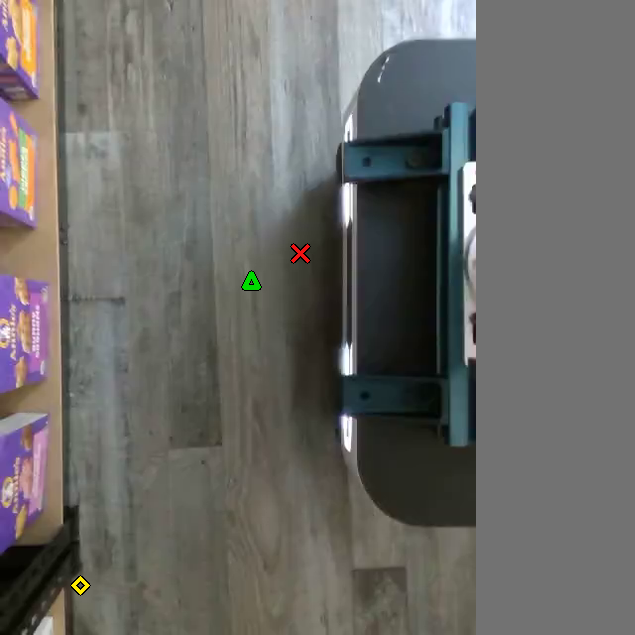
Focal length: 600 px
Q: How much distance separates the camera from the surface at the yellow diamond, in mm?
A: Depth: 941 millimetres.
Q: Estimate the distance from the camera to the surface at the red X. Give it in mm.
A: I'd say 950 millimetres.
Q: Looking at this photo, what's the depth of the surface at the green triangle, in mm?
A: Close to 948 millimetres.
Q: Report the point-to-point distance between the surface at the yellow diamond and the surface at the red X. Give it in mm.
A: Straight line: 625 millimetres.
